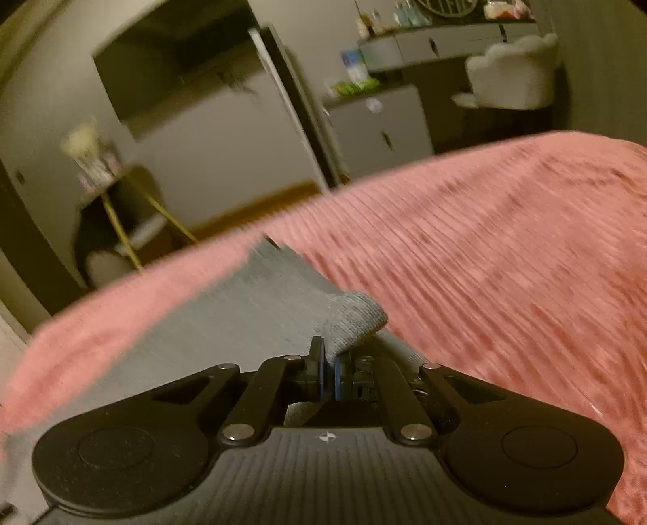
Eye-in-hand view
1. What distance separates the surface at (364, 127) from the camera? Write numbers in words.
one hundred twenty-one centimetres
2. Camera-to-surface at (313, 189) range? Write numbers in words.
one hundred eighty-five centimetres
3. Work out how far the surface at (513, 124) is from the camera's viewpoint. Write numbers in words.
one hundred sixteen centimetres
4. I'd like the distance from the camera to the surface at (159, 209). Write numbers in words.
one hundred seventy-four centimetres
